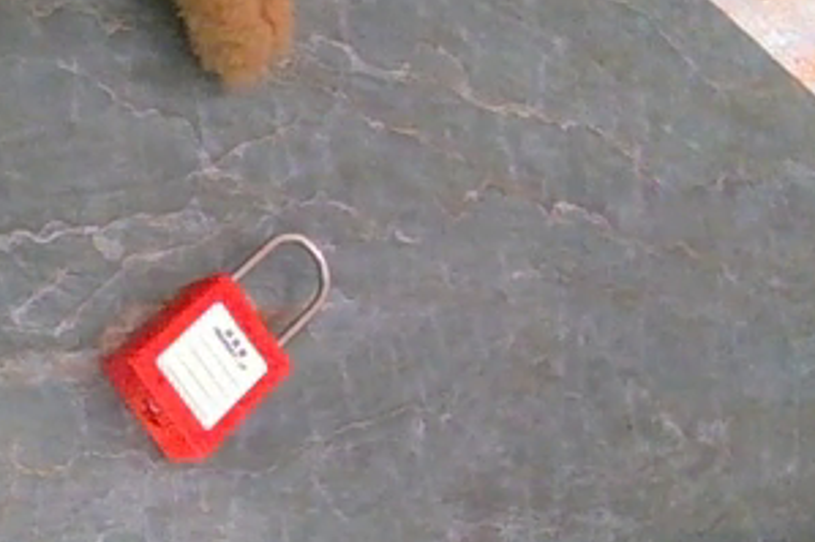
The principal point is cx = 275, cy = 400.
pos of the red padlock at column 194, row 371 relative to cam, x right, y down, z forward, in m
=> (-0.024, -0.008, 0.319)
